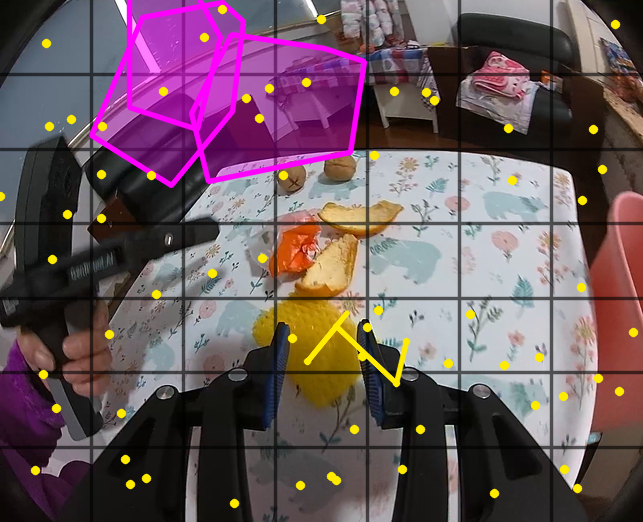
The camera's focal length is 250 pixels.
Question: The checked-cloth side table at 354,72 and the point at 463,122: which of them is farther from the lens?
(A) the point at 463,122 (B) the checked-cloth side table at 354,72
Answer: (B)

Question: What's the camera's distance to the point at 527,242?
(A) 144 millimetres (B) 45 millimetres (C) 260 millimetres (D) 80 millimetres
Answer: (A)

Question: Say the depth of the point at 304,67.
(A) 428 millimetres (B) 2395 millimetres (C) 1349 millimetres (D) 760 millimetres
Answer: (C)

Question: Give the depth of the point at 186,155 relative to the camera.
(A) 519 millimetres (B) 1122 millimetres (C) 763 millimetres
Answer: (B)

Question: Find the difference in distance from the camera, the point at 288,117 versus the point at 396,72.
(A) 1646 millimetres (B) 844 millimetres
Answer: (B)

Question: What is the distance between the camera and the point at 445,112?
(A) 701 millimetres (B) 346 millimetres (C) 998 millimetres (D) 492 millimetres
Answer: (C)

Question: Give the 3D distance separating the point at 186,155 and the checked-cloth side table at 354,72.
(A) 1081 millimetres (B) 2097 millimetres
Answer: (A)

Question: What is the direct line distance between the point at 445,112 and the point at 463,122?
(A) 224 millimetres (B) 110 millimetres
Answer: (B)

